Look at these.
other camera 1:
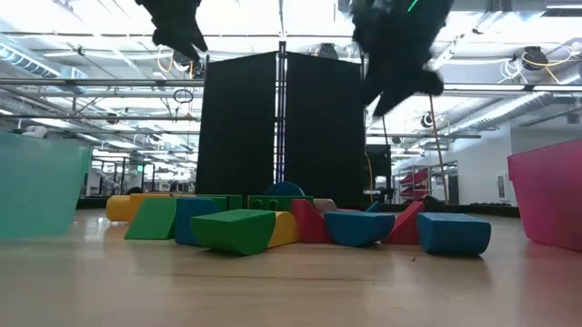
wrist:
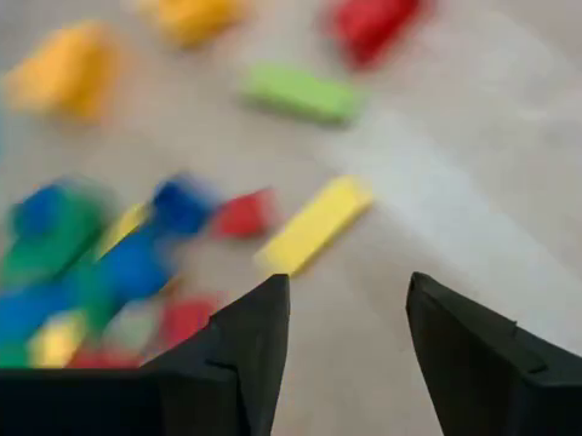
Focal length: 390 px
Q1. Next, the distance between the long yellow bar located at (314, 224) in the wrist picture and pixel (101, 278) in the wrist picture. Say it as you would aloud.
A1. fourteen centimetres

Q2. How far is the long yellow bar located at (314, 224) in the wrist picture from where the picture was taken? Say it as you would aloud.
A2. twenty-four centimetres

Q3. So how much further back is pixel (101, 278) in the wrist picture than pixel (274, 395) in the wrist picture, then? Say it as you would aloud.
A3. seventeen centimetres

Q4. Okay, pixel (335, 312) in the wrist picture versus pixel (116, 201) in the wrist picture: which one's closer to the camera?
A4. pixel (335, 312) in the wrist picture

